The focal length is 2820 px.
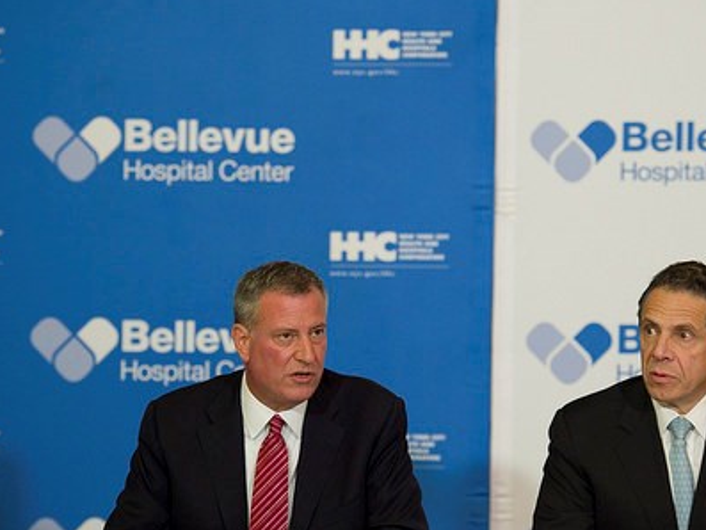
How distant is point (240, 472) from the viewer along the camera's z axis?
7062mm

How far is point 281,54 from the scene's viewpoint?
9.95 metres

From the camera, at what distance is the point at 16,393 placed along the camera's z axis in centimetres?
989

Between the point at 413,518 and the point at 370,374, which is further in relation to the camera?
the point at 370,374

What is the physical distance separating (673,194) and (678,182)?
0.05 m

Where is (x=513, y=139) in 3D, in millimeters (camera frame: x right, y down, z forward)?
(559, -438, 9854)

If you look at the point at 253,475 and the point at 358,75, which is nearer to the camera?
the point at 253,475

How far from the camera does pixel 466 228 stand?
9.82 meters

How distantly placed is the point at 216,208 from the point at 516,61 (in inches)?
46.2

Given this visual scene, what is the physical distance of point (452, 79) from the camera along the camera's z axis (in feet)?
32.3

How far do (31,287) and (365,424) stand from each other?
9.60ft

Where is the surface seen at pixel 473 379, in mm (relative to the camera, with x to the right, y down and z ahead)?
(420, 399, 9803)

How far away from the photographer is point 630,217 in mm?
9844

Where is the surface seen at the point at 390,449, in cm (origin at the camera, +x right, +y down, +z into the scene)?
(10, 48, 730)

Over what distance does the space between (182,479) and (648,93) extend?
3.37m

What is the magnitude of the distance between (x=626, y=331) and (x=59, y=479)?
2.05m

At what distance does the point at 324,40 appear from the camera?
32.6 feet

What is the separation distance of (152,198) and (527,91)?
137cm

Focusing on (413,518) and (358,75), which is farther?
(358,75)

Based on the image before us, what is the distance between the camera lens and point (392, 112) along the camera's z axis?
32.4 ft

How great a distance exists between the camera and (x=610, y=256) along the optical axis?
9844 mm
